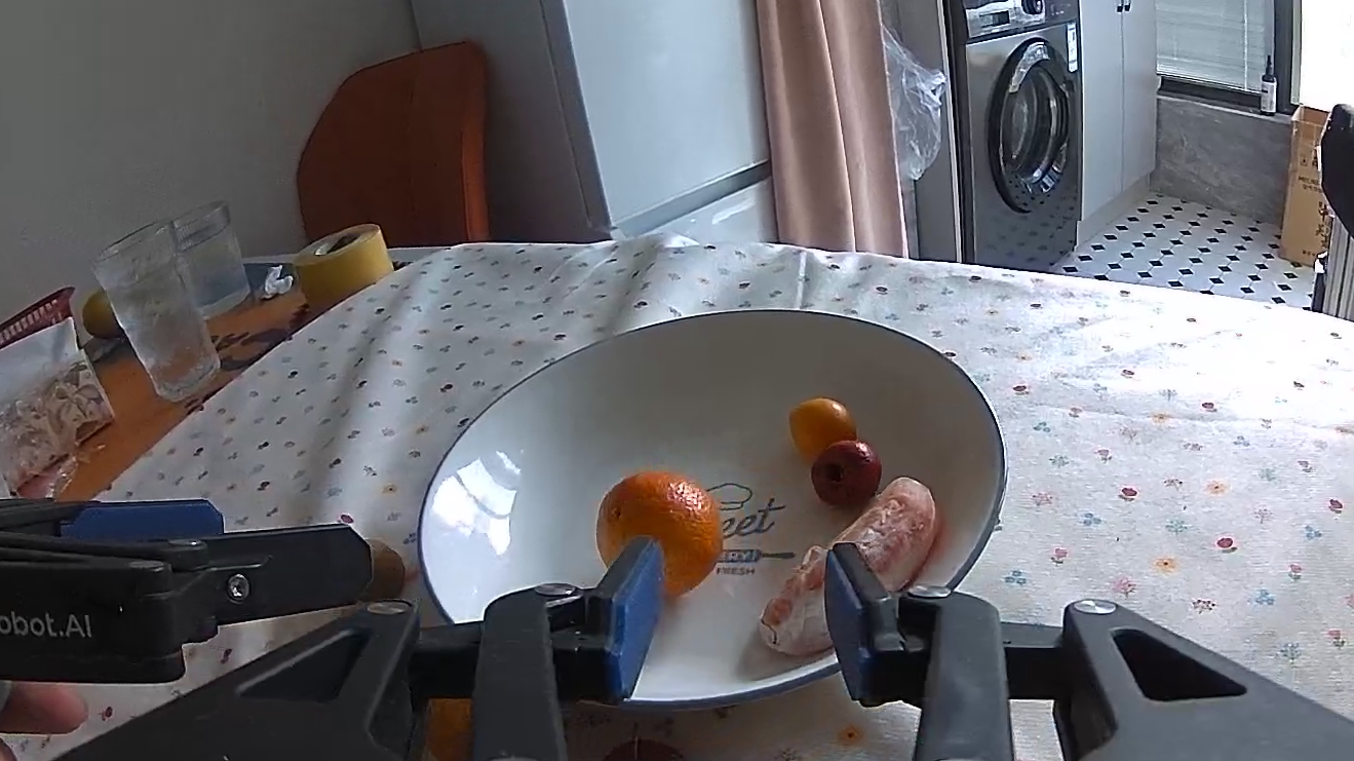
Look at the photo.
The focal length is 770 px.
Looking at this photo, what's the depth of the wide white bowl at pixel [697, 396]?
33.3 centimeters
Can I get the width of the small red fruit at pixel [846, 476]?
2.5 centimeters
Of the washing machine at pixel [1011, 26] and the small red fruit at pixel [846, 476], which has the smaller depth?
The small red fruit
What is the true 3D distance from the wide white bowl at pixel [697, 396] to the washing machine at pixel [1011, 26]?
158.2 centimeters
